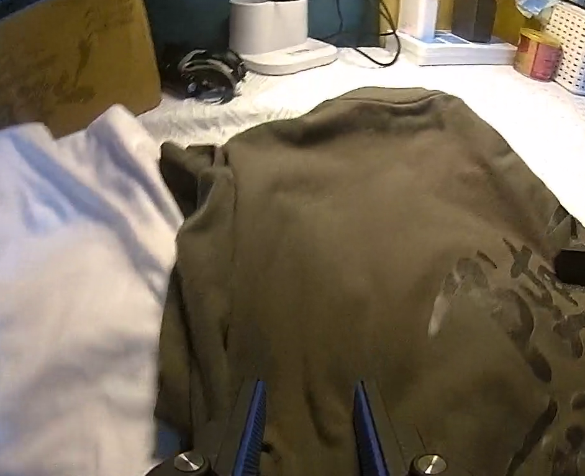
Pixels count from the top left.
How far off is the surface at (x=102, y=304) from the surface at (x=369, y=357)? Answer in centimeters. Return JSON.
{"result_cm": 11.1}

The surface at (x=396, y=212) and the surface at (x=135, y=277): which of them is farther from the lens? Return JSON.
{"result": "surface at (x=396, y=212)"}

Is the gap between the camera and the surface at (x=388, y=355) smaller than 6.1 cm? Return JSON.
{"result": false}

How much distance separates the camera from the surface at (x=369, y=357)? Answer in centimeters. Return JSON.
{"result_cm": 12.8}

does the surface at (x=169, y=154) sit further than 10 cm away from the lens
Return JSON.
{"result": true}

The surface at (x=102, y=304) is how far from the camera? Answer in centimeters. Return JSON.
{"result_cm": 14.6}

